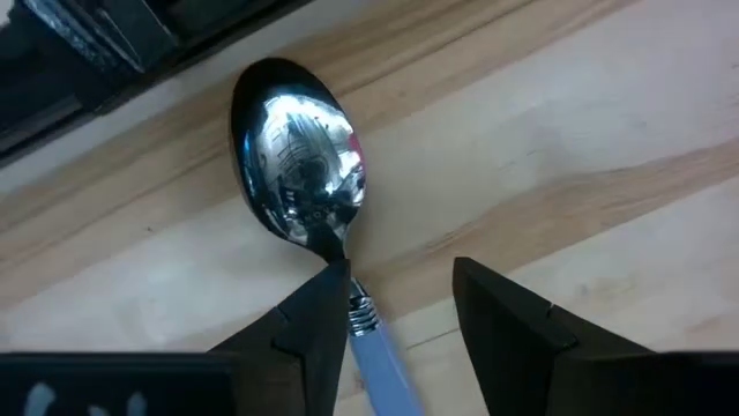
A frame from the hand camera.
my fingertips and the spoon at column 298, row 162, less than 2 cm apart? -> no
